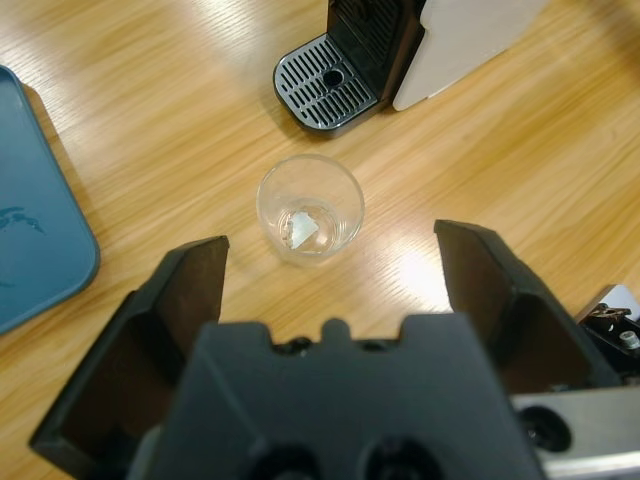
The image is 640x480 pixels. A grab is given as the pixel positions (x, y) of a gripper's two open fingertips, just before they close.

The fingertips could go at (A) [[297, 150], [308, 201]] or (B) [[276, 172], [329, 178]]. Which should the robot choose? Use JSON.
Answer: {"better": "A", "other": "finger_hits_object"}

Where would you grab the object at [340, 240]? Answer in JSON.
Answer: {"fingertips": [[251, 207], [367, 205]]}

